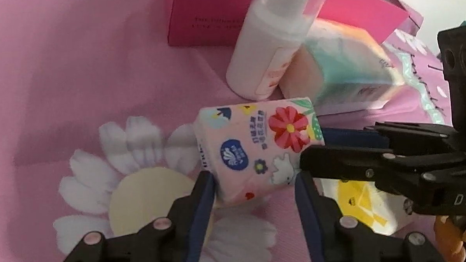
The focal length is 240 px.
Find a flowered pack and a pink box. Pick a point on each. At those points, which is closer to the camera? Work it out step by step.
Flowered pack: pixel (251, 146), depth ≈ 12.3 cm
Pink box: pixel (208, 0), depth ≈ 16.9 cm
Compare the depths: 12.3 < 16.9
Closer to the camera: flowered pack
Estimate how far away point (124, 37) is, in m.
0.187
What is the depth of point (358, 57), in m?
0.184
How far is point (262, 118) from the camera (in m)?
0.131
